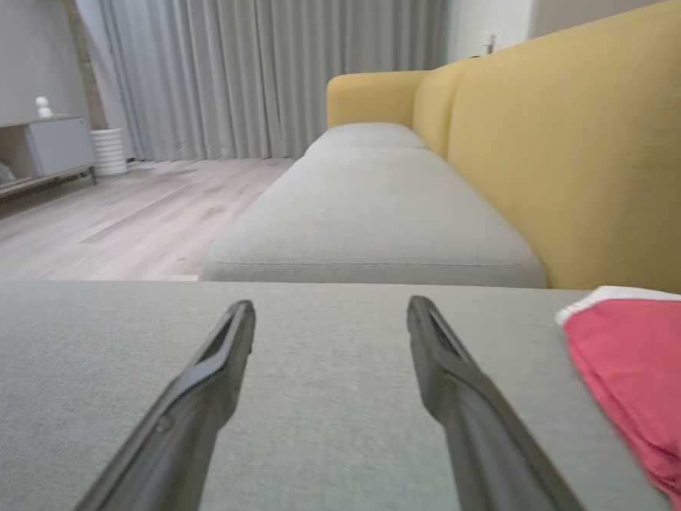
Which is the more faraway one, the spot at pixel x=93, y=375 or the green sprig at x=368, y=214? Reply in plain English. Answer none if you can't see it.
none
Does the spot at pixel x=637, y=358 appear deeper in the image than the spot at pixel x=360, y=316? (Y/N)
N
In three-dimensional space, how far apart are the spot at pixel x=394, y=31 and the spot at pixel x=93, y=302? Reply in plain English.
Just about 362.9 centimeters.
